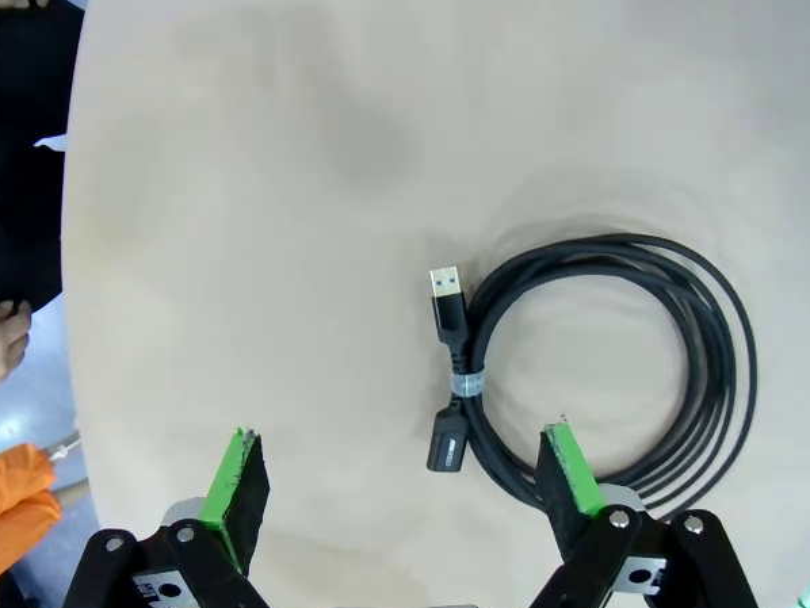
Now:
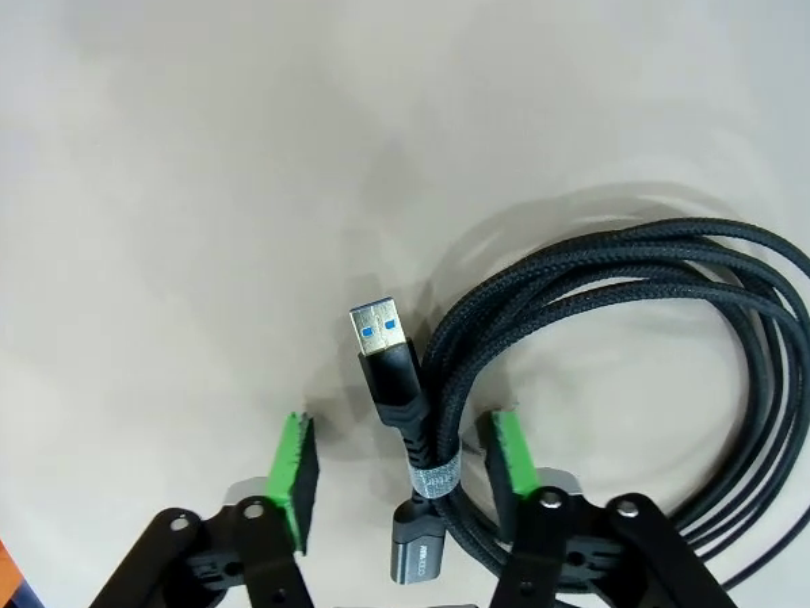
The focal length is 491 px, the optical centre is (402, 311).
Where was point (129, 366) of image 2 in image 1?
[269, 296]
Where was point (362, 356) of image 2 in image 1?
[434, 297]
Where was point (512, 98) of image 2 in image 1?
[535, 159]
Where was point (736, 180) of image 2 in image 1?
[673, 218]
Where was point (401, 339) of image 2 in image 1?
[458, 290]
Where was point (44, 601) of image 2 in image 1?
[100, 516]
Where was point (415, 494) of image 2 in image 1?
[452, 397]
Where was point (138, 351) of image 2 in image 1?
[280, 286]
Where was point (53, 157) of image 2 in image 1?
[245, 151]
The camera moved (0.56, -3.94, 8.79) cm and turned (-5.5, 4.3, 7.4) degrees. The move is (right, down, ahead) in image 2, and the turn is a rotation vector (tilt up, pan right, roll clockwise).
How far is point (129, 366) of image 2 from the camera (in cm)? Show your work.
Match in image 1: (269, 296)
Lens distortion: too large to triangulate
Estimated depth ≈ 15.0 cm
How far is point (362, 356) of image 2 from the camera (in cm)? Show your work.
Match in image 1: (434, 297)
Lens distortion: small
With the camera's turn undone = (434, 297) rotated by (5.5, -4.3, -7.4) degrees = (392, 248)
Disparity in y = 248 - 356 = -108 px
Pixels from centre = 248 - 311 = -63 px
Depth = (focal length × move down - pixels from centre × move ahead) / disparity = (491 × (-3.94) - (-63) × 8.79) / (-108) = (-1934.54 - (-553.77)) / (-108) = -1380.77 / (-108) = 12.8 cm
